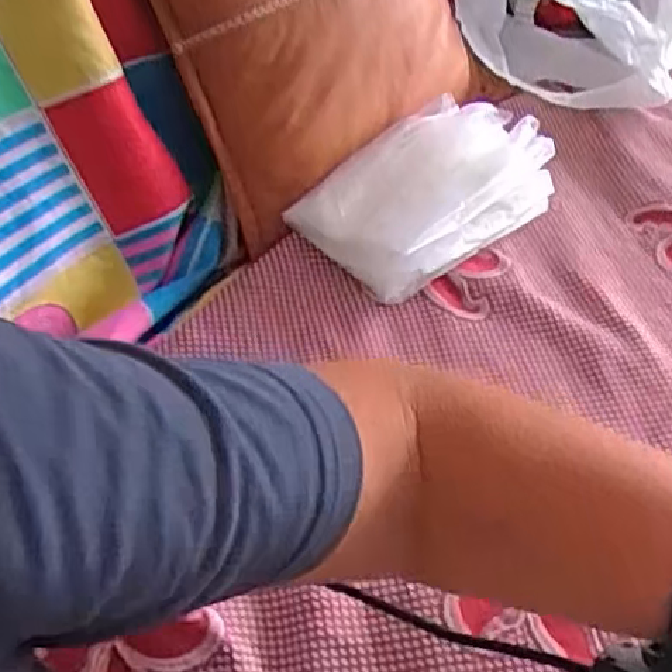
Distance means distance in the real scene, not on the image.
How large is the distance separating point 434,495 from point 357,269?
0.466m

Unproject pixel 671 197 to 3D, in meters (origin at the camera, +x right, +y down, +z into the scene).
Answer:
(0.338, -0.139, 0.835)

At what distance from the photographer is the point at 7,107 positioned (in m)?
0.677

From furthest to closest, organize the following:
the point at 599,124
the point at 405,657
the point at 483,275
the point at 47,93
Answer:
the point at 599,124
the point at 483,275
the point at 47,93
the point at 405,657

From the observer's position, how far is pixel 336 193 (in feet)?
2.543

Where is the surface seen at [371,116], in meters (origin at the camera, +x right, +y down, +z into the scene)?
(0.036, -0.223, 0.853)

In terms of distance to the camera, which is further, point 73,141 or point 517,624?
point 73,141

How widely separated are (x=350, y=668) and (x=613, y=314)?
376 mm

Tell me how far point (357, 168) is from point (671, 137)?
0.344 m

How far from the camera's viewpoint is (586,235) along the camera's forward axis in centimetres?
79.4

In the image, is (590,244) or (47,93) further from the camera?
(590,244)

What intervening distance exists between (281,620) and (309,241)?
0.328 m

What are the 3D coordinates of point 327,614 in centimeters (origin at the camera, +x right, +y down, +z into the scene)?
(-0.5, 18.2, 57.3)

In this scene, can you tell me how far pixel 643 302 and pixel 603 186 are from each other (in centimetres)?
14.0

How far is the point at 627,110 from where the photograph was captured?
0.924m

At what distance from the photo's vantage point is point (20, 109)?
27.00 inches

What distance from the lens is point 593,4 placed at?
93.3 cm

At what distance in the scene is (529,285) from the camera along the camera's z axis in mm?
763

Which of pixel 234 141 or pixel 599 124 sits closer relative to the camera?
pixel 234 141

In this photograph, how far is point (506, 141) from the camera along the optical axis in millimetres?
779

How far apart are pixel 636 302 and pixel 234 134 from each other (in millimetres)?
395

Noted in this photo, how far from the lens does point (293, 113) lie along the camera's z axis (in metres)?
0.769

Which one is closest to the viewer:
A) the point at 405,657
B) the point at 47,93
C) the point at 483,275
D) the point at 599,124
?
the point at 405,657
